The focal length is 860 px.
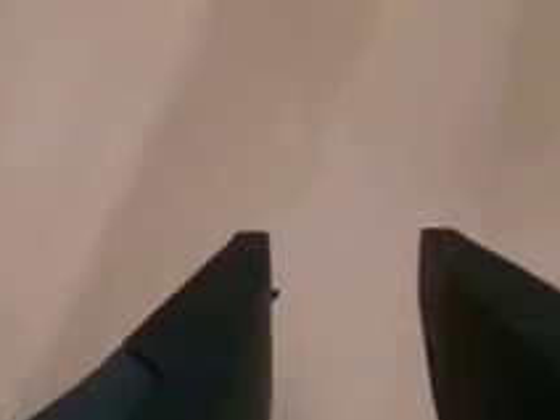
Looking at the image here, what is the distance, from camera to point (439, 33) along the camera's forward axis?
268mm

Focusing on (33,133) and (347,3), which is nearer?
(33,133)

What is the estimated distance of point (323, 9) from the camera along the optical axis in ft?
0.858

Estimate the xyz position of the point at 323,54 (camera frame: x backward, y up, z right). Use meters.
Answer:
(-0.257, 0.048, 0.013)

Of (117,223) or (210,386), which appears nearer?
(210,386)

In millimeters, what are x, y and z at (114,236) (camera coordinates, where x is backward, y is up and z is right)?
(-230, -7, -44)

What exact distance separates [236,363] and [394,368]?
164 mm

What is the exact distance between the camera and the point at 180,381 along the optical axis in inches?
2.73

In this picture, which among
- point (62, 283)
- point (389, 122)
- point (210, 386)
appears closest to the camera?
point (210, 386)

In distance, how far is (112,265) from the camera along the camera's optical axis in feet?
0.748

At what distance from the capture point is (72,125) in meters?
0.235

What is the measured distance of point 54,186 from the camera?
230 millimetres

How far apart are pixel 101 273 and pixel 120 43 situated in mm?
67

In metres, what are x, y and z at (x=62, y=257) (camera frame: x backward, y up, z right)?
(-0.226, -0.012, -0.057)

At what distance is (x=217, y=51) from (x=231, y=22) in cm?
1.1

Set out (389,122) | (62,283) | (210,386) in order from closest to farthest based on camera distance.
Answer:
(210,386)
(62,283)
(389,122)

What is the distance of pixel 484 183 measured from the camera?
0.258 m

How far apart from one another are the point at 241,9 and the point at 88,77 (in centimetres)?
5.1

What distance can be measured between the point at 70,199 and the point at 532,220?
13.5cm

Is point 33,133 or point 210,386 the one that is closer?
point 210,386

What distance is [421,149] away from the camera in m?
0.256

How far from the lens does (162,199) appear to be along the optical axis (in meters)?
0.235
